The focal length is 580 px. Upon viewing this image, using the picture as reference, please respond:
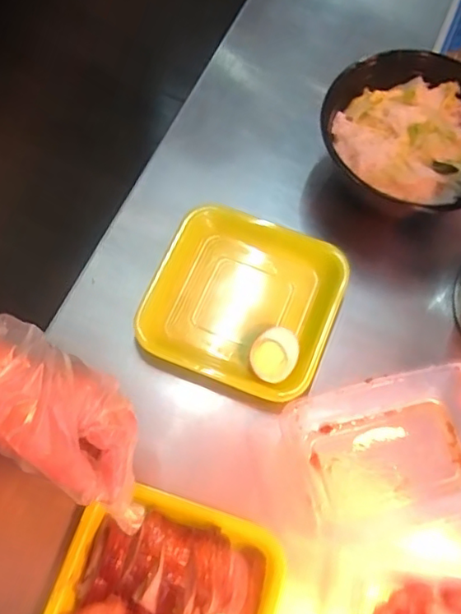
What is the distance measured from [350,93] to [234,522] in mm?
410

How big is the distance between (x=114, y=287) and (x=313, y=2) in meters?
0.45

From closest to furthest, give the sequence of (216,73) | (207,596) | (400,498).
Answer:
(207,596), (400,498), (216,73)

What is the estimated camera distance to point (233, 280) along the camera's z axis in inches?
20.60

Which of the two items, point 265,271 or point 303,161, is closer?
point 265,271

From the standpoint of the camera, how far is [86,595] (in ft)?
1.33

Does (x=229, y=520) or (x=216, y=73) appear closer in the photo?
(x=229, y=520)

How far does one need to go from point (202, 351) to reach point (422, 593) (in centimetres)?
25.2

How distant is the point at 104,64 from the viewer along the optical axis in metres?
2.00

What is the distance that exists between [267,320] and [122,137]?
152.9 centimetres

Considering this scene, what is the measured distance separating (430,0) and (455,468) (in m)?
0.55

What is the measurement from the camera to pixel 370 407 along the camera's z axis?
48.4 centimetres

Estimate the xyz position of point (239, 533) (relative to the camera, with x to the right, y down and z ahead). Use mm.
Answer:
(6, 170, 424)

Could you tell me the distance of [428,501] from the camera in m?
0.47

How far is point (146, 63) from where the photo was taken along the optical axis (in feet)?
6.41

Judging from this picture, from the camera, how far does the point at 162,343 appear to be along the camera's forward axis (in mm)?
481

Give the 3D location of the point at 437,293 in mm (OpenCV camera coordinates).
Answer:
(194, -11, 555)

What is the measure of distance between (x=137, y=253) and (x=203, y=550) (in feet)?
0.90

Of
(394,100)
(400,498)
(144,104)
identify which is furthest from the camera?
(144,104)

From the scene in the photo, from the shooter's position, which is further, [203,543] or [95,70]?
[95,70]

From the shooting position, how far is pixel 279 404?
1.541 feet

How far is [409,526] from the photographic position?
45.8 centimetres

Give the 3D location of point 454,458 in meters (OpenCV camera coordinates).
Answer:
(0.184, 0.126, 0.478)
